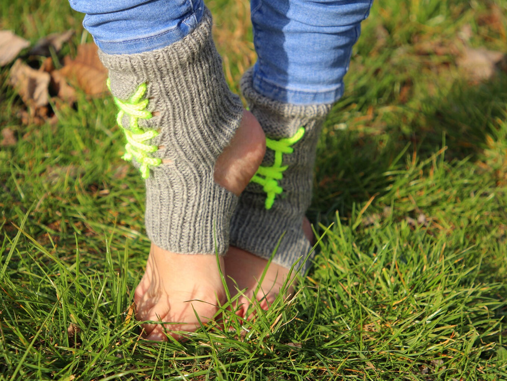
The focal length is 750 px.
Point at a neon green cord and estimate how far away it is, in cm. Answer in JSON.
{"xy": [136, 131], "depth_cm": 75.1}
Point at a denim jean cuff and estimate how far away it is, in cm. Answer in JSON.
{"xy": [155, 38], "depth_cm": 69.1}
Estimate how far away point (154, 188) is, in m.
0.800
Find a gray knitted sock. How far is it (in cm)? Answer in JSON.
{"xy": [179, 136], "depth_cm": 75.3}
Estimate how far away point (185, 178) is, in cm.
78.0
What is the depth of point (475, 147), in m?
1.175
